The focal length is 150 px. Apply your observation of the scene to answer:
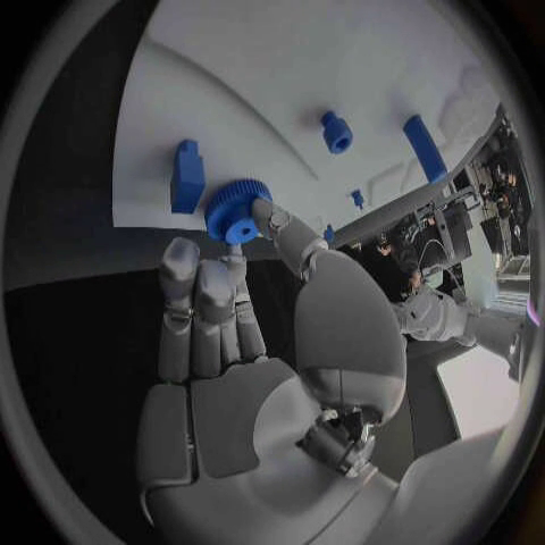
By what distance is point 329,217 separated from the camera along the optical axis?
0.245 meters

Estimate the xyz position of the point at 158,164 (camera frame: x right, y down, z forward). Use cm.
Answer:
(-6.0, -4.7, 6.3)

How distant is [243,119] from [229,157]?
2.3 centimetres

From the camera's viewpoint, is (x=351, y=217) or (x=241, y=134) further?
(x=351, y=217)

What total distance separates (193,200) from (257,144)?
4.7cm

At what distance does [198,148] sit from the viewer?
66mm

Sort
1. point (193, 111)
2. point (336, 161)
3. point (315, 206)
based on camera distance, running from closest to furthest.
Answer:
point (193, 111) < point (336, 161) < point (315, 206)

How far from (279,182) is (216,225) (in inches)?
2.41

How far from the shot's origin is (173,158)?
2.56 inches

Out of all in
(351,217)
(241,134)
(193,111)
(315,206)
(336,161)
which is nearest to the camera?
(193,111)

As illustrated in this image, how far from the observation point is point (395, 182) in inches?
6.18

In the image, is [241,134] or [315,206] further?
[315,206]

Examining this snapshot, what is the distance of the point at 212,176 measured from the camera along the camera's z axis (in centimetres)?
9.0

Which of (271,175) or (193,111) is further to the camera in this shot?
(271,175)

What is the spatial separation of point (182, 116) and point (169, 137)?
0.46 inches

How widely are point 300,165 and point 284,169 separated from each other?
0.014m

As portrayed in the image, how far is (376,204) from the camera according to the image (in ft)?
0.788

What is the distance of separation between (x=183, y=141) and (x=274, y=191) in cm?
8.7

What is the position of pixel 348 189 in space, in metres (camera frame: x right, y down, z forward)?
(0.100, -0.082, 0.165)

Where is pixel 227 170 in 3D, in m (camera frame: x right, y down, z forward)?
(-0.027, -0.054, 0.091)

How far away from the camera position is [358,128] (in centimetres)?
7.5

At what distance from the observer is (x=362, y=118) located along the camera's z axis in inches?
2.69

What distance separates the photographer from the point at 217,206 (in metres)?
0.105
